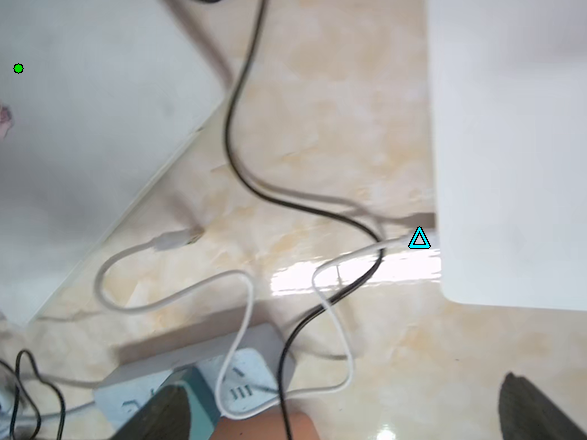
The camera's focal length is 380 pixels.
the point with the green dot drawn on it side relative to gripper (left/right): Left
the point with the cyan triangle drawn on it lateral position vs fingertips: Right 4.3 centimetres
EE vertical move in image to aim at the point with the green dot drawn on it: Up
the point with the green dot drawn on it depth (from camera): 24.2 centimetres
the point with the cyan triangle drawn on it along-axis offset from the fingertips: 12.2 centimetres
